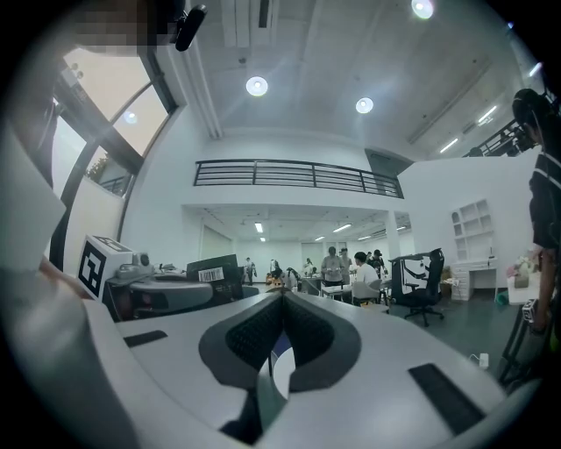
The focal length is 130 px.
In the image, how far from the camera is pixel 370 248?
755.6cm

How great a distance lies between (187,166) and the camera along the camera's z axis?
9.630 feet

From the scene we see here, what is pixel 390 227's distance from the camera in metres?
3.399

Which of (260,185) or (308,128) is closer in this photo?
(260,185)

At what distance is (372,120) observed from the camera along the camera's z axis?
408.2cm

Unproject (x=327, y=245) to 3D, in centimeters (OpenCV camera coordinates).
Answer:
(261.4, 126.4, 753.8)

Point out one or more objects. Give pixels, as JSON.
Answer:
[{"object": "white barcode sticker", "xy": [208, 274]}]

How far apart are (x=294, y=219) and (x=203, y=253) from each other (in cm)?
330.9

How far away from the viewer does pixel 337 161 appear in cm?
408.1

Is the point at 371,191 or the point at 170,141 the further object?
the point at 371,191

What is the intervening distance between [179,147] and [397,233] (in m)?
6.438

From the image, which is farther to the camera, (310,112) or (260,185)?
(310,112)

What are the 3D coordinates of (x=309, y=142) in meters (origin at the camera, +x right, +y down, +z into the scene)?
(0.945, -2.902, 4.195)

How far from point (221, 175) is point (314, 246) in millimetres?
5995

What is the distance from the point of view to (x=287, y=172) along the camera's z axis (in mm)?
3571

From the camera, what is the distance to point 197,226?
3.672 m

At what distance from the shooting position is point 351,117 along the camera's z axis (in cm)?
404.2

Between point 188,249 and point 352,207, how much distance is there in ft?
15.108
